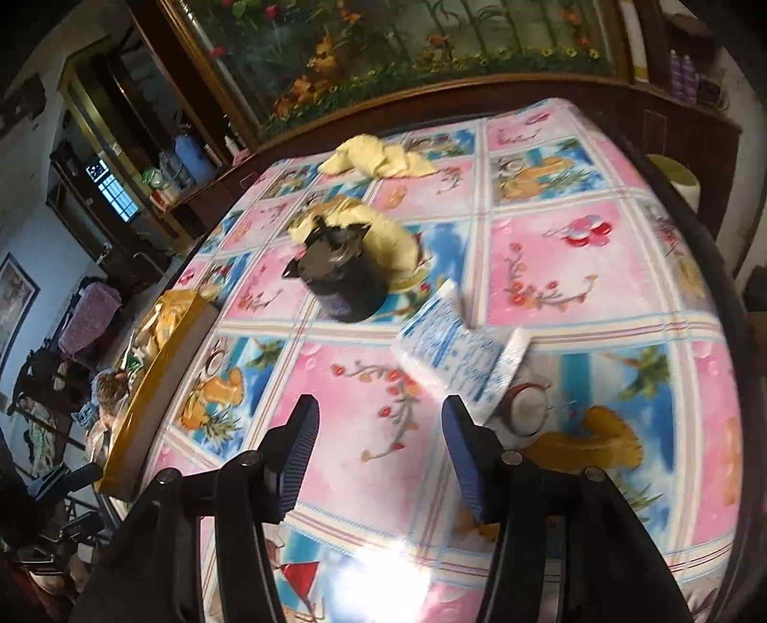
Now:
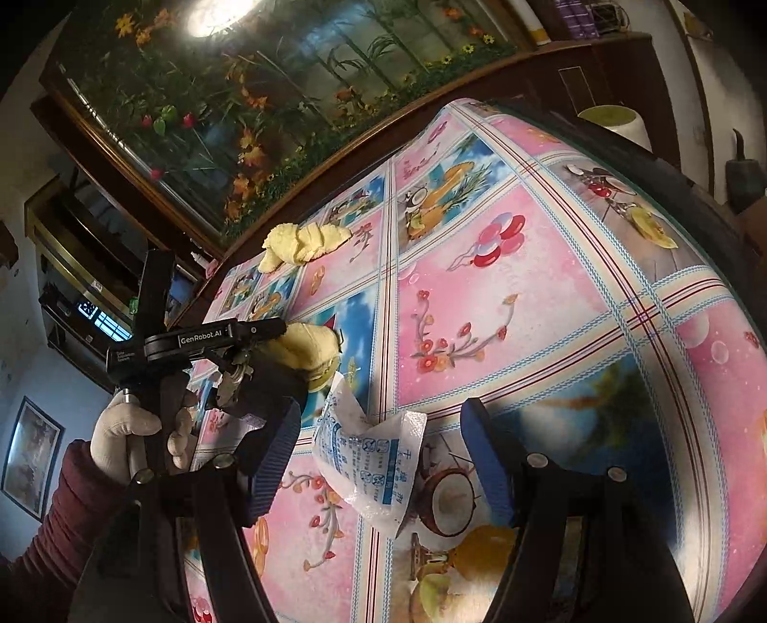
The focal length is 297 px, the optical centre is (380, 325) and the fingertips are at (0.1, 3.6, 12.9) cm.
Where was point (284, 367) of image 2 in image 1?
[375, 262]
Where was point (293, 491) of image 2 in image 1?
[358, 381]
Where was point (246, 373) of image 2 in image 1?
[354, 253]
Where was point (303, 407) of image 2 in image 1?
[380, 305]
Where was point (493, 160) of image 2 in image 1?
[593, 170]
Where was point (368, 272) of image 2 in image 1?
[460, 209]
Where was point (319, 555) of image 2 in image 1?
[384, 446]
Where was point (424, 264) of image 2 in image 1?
[519, 223]
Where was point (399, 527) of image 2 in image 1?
[484, 423]
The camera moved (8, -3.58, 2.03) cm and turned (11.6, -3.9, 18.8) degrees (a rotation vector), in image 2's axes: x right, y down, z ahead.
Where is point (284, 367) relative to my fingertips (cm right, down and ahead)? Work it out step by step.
Same point in image 1: (375, 262)
Lens distortion: small
Corrected for the turn = (375, 262) rotated by (-11.6, 3.9, -18.8) degrees = (385, 324)
Shift in x = 385 - 284 = 101 px
Pixels from centre = 385 - 380 = 5 px
Depth = (focal length * move right - pixels from centre * move ahead) / shift = (297 * 8 - 5 * 2.03) / 101 = (2376 - 10.15) / 101 = 2365.85 / 101 = 23.4 cm
Right of the camera ≈ -8.0 cm
Down from the camera ≈ 3.5 cm
From the fingertips = (right, down, depth) - fingertips = (-8.0, 3.5, 23.4) - (0.1, 3.6, 12.9) = (-8.1, -0.1, 10.5) cm
Is that point where the fingertips would close? no
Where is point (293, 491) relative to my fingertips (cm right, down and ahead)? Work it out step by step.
Same point in image 1: (358, 381)
Lens distortion: too large to triangulate
Estimated depth ≈ 17.8 cm
Right of the camera ≈ -6.1 cm
Down from the camera ≈ 11.6 cm
From the fingertips = (right, down, depth) - fingertips = (-6.1, 11.6, 17.8) - (0.1, 3.6, 12.9) = (-6.2, 8.0, 4.9) cm
Is that point where the fingertips would close? no
